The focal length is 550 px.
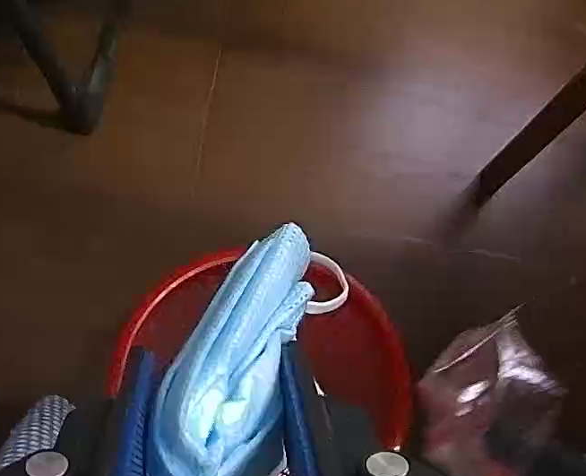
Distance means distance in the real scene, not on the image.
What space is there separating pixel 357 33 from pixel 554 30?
419 mm

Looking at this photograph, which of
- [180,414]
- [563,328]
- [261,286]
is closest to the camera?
[180,414]

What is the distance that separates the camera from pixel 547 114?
565 mm

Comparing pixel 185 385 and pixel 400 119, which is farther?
pixel 400 119

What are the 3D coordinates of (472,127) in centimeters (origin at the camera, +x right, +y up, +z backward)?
(25.4, 15.1, -73.5)

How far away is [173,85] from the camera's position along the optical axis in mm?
648

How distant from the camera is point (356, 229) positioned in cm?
63.3

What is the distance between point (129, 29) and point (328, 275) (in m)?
0.465

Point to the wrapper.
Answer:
(486, 393)

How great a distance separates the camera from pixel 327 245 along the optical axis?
0.617 metres

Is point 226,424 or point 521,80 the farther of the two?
point 521,80

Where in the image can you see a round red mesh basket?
[360, 340]

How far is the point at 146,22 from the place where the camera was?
26.61 inches

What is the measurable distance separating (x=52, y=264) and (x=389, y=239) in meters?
0.376

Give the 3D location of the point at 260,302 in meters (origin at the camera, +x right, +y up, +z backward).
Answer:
(-0.007, -0.014, -0.122)

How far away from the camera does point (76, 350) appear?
511 mm

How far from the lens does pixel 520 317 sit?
0.641m

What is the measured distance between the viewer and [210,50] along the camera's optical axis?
2.232 feet

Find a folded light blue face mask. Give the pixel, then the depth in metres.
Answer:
(230,376), 0.109 metres

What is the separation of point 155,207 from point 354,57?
35.0 cm
